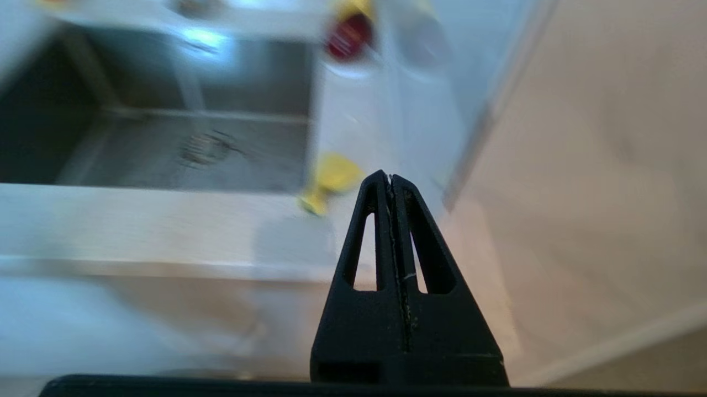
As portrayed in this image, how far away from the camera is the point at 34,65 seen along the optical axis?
0.618 m

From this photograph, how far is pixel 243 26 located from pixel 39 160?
44.8 centimetres

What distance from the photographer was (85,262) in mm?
412

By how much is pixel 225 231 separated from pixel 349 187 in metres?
0.176

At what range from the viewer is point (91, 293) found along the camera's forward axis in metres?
0.446

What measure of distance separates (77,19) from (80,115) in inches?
7.22

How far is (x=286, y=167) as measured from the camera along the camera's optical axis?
83.0 cm

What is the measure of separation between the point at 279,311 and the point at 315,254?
0.101 m

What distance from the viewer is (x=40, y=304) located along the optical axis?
46.8 centimetres

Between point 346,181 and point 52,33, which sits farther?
point 52,33

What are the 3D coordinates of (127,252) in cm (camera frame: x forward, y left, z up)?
(42.2, 27.2, -6.7)

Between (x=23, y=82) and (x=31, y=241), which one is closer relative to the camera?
(x=31, y=241)

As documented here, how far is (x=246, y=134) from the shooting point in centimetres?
87.6

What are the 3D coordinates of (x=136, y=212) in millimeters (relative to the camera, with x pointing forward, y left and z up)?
(459, 283, -20)

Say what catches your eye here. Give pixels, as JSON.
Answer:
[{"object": "sponge", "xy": [331, 178]}]

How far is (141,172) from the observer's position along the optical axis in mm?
786

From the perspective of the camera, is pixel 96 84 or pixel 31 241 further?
pixel 96 84

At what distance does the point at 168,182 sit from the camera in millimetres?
776
